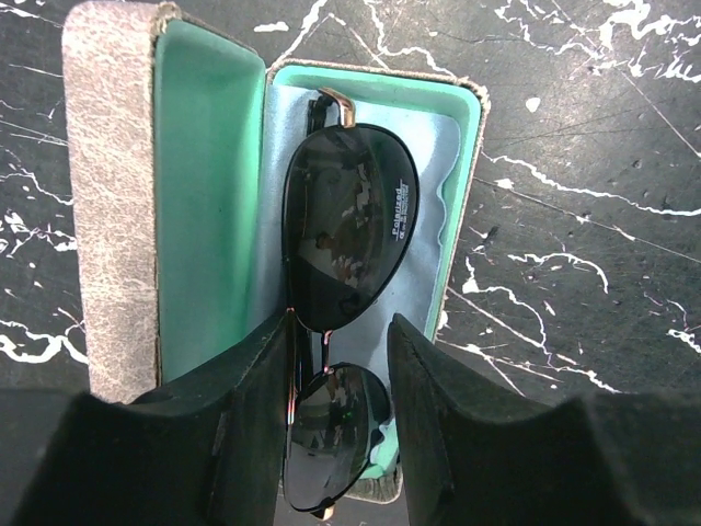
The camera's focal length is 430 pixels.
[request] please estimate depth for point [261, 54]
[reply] 14.2 centimetres.
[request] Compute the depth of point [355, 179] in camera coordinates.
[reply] 12.2 centimetres.
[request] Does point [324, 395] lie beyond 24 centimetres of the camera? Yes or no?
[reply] No.
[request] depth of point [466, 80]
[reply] 13.6 centimetres.
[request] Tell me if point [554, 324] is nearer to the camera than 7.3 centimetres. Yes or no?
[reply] No.
